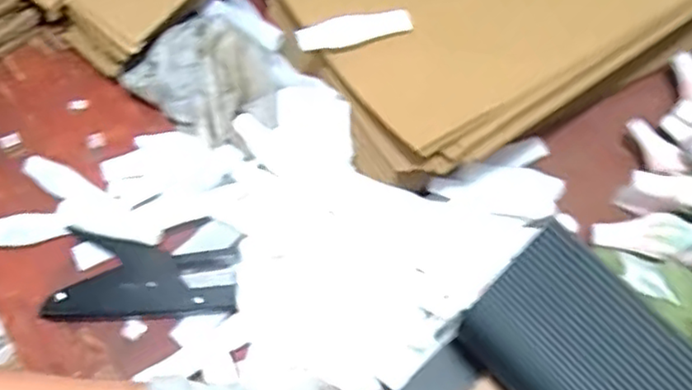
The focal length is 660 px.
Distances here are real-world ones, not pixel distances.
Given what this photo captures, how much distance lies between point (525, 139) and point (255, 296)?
26.4cm

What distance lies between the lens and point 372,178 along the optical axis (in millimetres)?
531

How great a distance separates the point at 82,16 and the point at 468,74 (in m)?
0.388

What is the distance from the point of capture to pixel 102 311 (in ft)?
1.736

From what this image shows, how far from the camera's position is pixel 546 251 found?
1.040 ft

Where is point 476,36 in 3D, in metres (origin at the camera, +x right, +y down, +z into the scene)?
(0.138, -0.168, 0.692)

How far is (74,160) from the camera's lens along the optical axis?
0.599 metres

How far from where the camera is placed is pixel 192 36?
58.2cm

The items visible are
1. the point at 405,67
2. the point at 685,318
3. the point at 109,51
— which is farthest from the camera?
the point at 405,67

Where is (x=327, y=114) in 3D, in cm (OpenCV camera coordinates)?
(-1.5, -6.5, 53.0)

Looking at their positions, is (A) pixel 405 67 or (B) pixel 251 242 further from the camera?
(A) pixel 405 67

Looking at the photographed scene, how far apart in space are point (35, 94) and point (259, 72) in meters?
0.225

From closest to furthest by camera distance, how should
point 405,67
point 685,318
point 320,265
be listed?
point 685,318 < point 320,265 < point 405,67

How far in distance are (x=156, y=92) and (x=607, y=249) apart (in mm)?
404

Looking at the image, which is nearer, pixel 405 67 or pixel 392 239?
pixel 392 239

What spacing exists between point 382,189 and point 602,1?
0.365 metres

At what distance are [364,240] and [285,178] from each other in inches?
3.26

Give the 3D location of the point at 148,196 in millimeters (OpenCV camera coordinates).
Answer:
(-167, 1, 558)

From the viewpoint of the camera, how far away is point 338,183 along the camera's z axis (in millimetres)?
526

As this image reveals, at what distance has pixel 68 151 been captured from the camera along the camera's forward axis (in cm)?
60.1

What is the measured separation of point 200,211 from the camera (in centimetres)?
54.4

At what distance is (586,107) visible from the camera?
23.02 inches

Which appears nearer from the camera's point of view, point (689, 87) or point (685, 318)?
point (685, 318)
